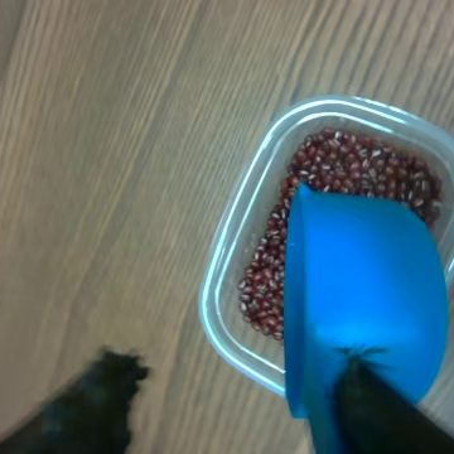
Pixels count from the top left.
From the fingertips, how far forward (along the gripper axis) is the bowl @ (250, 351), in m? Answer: 0.110 m
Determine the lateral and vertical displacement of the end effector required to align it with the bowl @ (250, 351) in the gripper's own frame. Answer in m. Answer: Right 0.005 m, down 0.091 m
